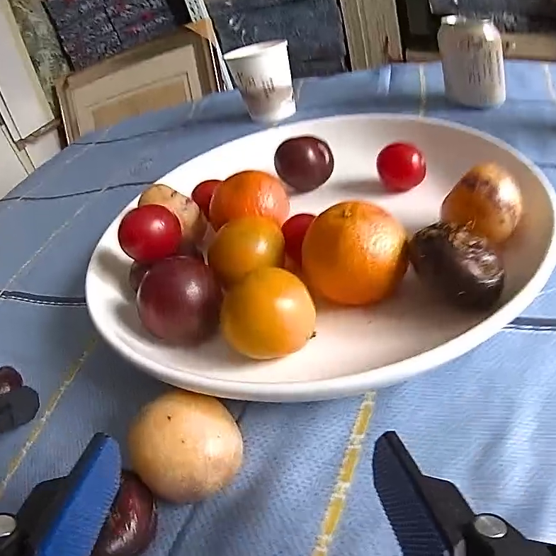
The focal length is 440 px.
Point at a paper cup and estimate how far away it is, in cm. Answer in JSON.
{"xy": [263, 75], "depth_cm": 40.9}
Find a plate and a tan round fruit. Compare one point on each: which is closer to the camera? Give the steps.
Plate: at (384, 343), depth ~ 17.4 cm
Tan round fruit: at (183, 439), depth ~ 14.6 cm
Depths: 14.6 < 17.4
Answer: tan round fruit
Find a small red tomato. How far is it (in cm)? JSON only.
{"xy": [400, 164], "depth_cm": 24.2}
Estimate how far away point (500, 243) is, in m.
0.18
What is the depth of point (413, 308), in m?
0.18
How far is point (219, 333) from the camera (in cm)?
20.2
